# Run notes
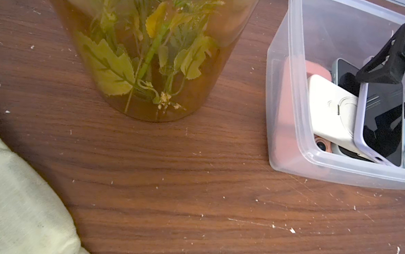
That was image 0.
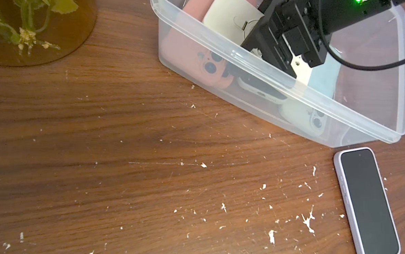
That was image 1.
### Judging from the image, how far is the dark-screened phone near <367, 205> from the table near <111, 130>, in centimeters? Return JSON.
{"answer_cm": 34.8}

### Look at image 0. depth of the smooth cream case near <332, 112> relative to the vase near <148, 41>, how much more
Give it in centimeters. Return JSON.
{"answer_cm": 13.3}

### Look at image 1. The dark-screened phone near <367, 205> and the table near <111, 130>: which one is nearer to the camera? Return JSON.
{"answer": "table"}

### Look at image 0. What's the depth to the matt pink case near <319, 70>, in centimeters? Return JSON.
{"answer_cm": 31.4}

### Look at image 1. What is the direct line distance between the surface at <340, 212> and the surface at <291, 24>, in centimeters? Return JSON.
{"answer_cm": 24.9}

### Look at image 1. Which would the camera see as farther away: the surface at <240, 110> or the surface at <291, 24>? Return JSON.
{"answer": "surface at <240, 110>"}

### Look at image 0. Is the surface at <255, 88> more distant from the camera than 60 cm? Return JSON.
{"answer": false}

